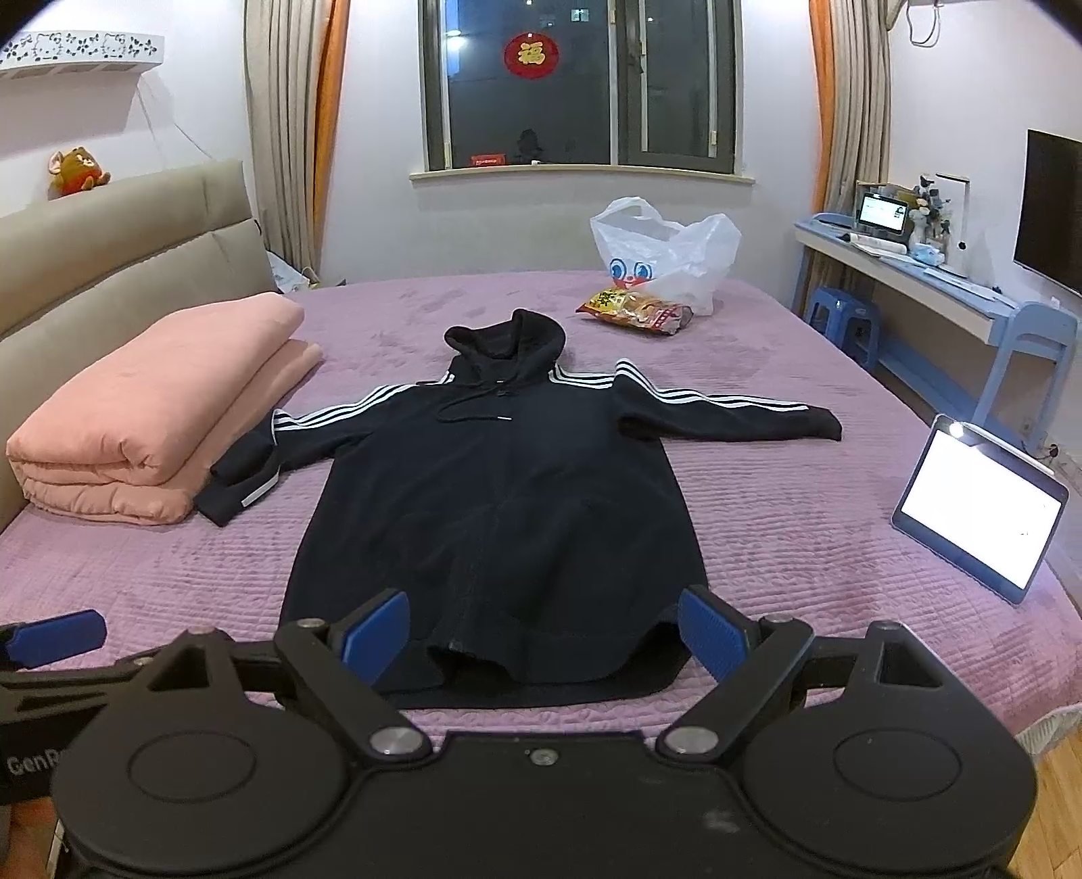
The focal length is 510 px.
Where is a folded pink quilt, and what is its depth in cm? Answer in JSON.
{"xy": [156, 413], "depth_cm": 59.9}
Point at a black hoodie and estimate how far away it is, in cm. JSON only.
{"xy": [487, 501], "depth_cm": 64.2}
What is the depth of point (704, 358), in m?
1.06
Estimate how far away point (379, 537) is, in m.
0.58
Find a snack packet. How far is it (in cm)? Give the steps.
Location: (636, 310)
Edge pixels: (589, 298), (686, 325)
Apparent size = √((686 − 589)² + (325 − 298)²) = 101 px
Actual size ≈ 25.4 cm
Depth = focal length × actual size / apparent size = 510 × 25.4 / 101 = 128.3 cm
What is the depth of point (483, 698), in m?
0.42
